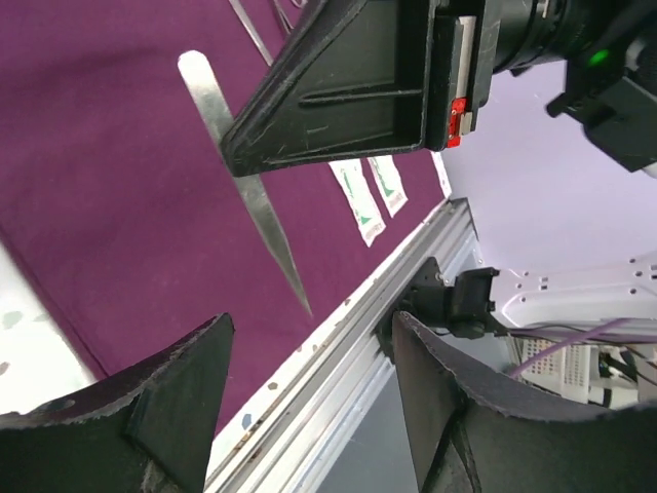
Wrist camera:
Where along the depth axis is point (603, 169), counting from the camera? A rough figure will do. -> Around 0.65 m
For this image, determine the depth of point (486, 207). A rough figure will do. -> Around 0.79 m
Depth of point (445, 316) from the viewer? A rough figure will do. -> Around 0.56 m
Report the point-to-point distance between point (287, 468) and point (194, 248). A rough figure will do. -> Around 0.26 m
What's the camera's distance to point (165, 140)? A rough figure will do. -> Around 0.34 m
